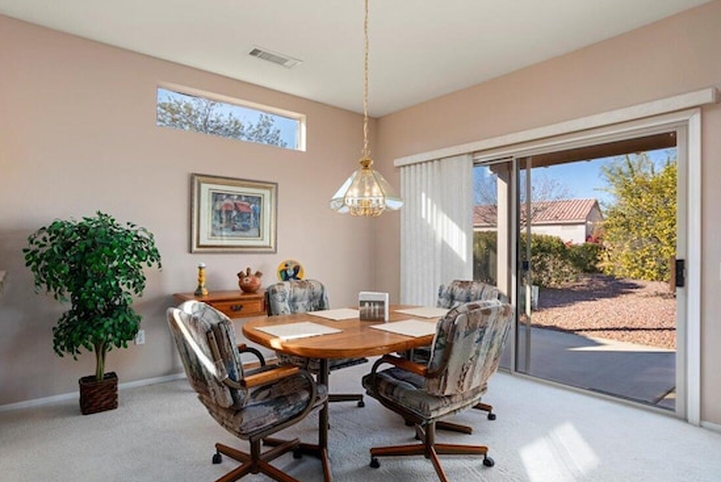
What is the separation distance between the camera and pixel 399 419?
9.51 ft

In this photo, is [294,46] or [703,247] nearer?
[703,247]

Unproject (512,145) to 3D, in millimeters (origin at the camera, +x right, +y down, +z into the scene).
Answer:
(1456, -916, 4001)

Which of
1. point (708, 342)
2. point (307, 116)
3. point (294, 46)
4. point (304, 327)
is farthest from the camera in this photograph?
point (307, 116)

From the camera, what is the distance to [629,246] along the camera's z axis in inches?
134

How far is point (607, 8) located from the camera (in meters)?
3.00

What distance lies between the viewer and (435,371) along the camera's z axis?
196 cm

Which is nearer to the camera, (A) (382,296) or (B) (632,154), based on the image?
(A) (382,296)

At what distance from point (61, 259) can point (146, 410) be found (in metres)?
1.27

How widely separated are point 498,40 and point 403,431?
3124 millimetres

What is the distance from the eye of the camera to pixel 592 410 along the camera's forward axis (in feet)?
10.3

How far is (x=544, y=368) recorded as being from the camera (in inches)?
152

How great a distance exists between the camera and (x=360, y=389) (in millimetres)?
3542

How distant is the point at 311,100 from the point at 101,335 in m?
3.29

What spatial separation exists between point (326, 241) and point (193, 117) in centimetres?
195

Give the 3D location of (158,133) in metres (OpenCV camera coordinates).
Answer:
(-1.85, -0.98, 3.64)

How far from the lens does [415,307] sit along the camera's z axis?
3311 mm

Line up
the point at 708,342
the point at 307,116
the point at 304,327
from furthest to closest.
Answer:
1. the point at 307,116
2. the point at 708,342
3. the point at 304,327

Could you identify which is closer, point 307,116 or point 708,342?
point 708,342

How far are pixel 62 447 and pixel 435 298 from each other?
11.6 feet

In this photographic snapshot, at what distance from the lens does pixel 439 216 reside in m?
4.59

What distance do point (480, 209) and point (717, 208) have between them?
189 centimetres

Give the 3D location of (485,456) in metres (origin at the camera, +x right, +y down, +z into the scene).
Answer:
(0.71, 1.24, 2.30)
